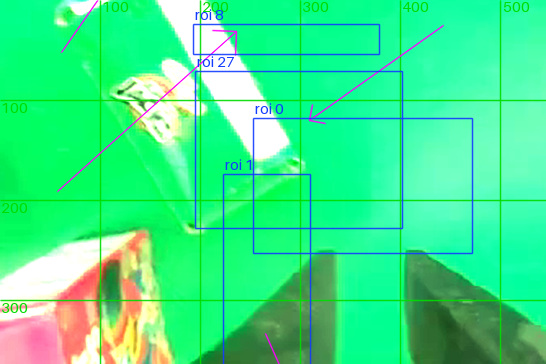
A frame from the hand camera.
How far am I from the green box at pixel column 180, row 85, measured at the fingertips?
7.7cm
